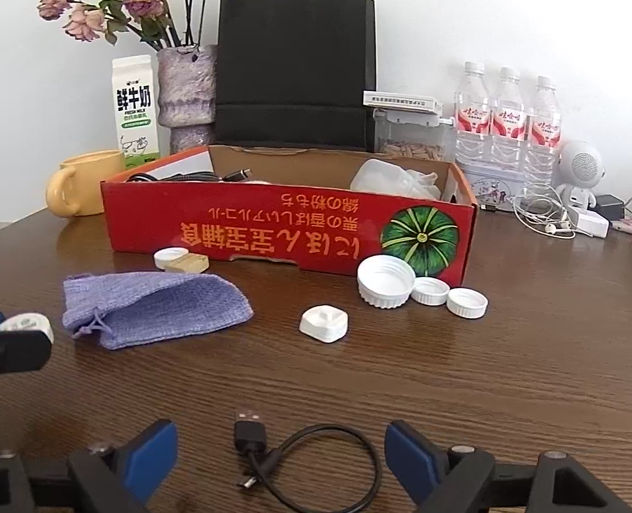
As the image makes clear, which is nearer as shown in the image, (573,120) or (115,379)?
(115,379)

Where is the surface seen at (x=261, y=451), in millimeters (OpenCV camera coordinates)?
(-23, 82, 166)

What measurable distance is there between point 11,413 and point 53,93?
990 millimetres

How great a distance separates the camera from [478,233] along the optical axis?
0.482 m

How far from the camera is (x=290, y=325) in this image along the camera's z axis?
0.269 metres

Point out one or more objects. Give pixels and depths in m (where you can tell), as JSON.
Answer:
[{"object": "wooden table", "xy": [538, 371], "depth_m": 0.231}, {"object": "short black USB cable", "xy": [305, 471]}]

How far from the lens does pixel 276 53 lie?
2.057 feet

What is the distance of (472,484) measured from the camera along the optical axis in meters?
0.071

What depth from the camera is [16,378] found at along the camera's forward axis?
201mm

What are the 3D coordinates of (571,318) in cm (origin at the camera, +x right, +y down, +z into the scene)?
(20.9, 4.1, 29.7)

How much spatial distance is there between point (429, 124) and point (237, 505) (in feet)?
1.841

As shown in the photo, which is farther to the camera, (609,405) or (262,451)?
(609,405)

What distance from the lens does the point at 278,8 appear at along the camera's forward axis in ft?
1.979

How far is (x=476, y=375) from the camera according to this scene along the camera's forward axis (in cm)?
22.6

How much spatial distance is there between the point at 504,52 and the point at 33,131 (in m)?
1.103

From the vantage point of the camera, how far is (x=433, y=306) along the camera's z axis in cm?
30.1

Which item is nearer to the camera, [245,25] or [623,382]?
[623,382]

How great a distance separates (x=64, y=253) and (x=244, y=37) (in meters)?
0.456
